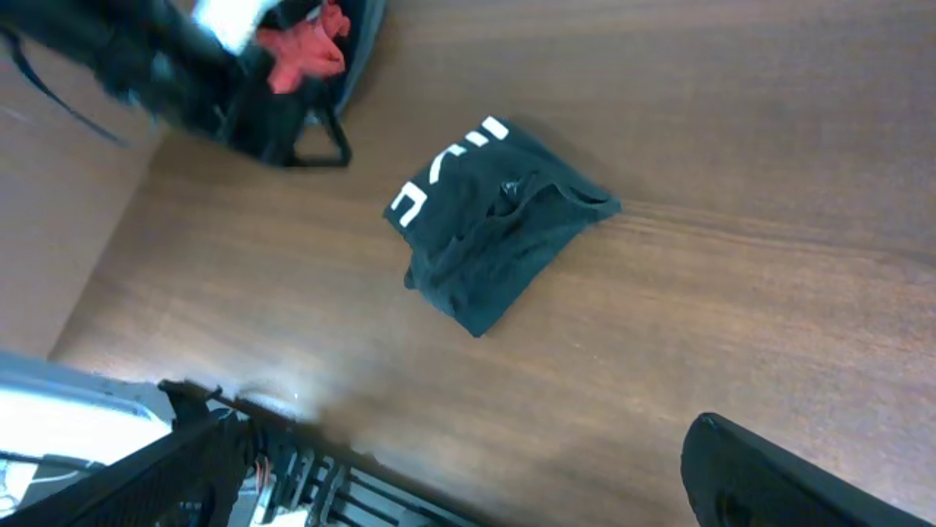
Operator: Along the gripper's pointing direction, would the garment at (x=495, y=205) lie beyond a 33 inches advance? Yes or no?
Robot: No.
Operator: From the wrist camera, does the garment at (x=495, y=205) show up left or right of the gripper?
Robot: Right.
